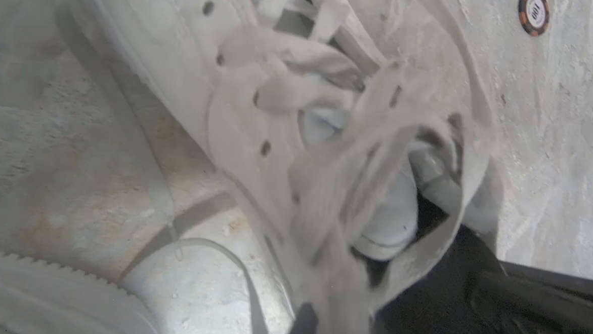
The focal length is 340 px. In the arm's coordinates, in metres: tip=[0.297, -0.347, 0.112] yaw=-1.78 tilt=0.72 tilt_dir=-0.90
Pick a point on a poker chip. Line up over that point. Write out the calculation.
Poker chip: pixel (534, 10)
Where the gripper would land: (248, 235)
Gap right in the image ≈ 0.246 m
Gap up in the image ≈ 0.154 m
Image right, in the arm's axes = (cos(yaw), sin(yaw)) = (cos(-1.78), sin(-1.78)) = (-0.208, -0.978)
Image up, in the arm's axes = (-sin(yaw), cos(yaw)) = (0.978, -0.208)
Move = gap right * image right + gap up * image up = 0.246 * (-0.208, -0.978) + 0.154 * (0.978, -0.208) = (0.099, -0.273) m
New position = tip + move = (0.297, -0.347) + (0.099, -0.273) = (0.396, -0.620) m
Length of the move = sqrt(0.099^2 + (-0.273)^2) = 0.290 m
Lined up before the move (within 0.02 m)? 0.290 >= 0.02, so no
